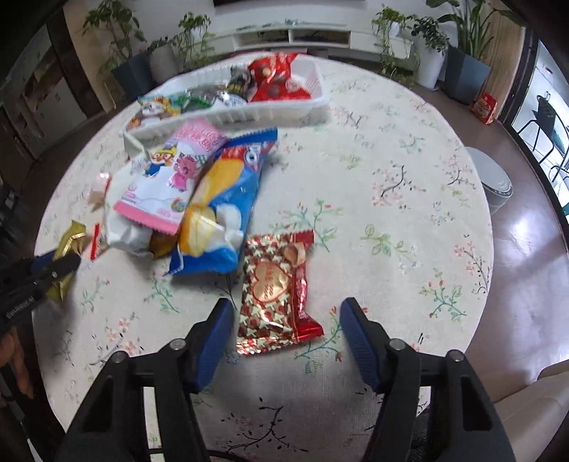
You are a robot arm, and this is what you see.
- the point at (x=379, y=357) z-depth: 69 millimeters
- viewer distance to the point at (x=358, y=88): 252 millimeters
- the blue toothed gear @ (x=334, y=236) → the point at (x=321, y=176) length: Blue toothed gear not found
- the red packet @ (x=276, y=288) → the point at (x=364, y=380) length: 65 millimeters
